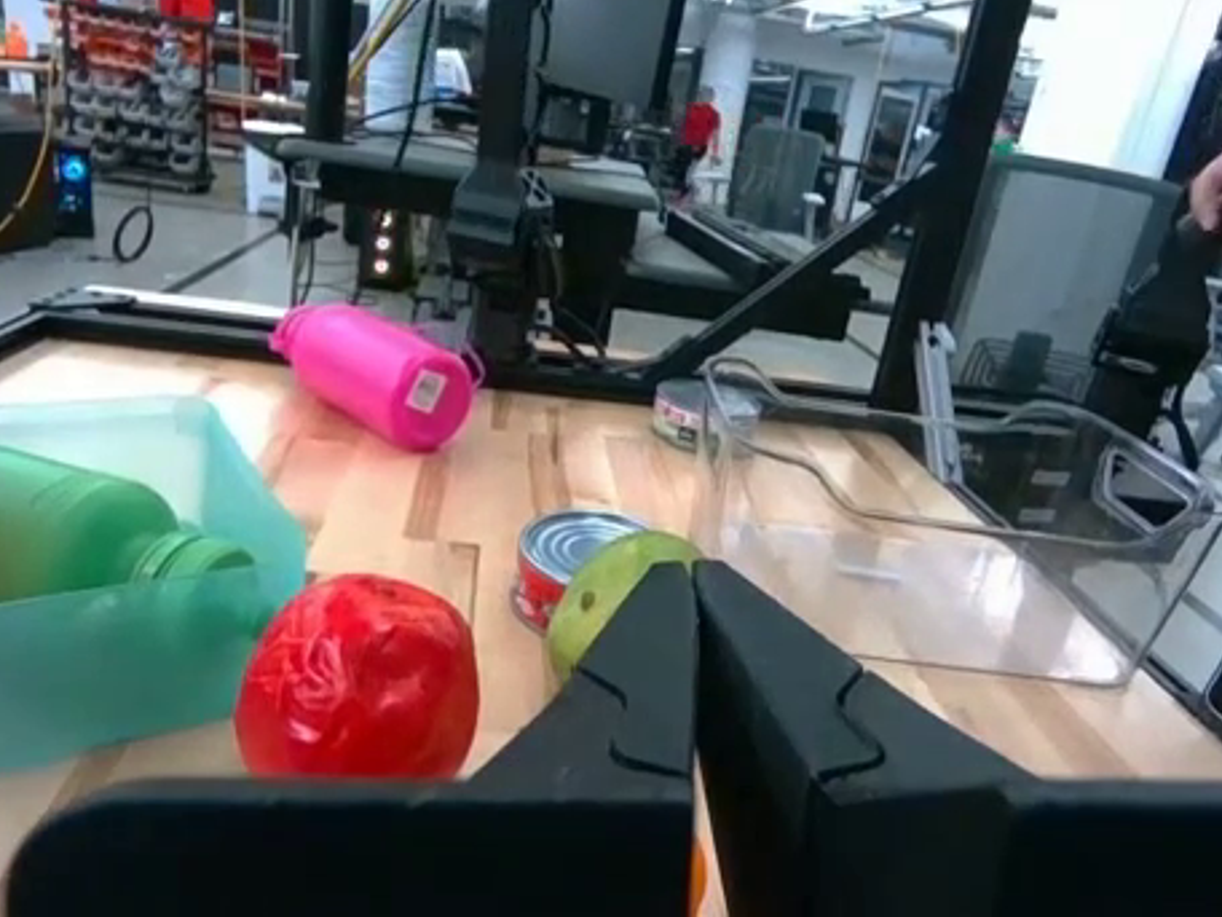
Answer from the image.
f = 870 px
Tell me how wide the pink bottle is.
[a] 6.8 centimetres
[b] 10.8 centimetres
[a] 6.8 centimetres
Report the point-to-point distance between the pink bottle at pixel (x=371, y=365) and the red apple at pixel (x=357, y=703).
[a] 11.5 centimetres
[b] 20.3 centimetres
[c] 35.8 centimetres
[c] 35.8 centimetres
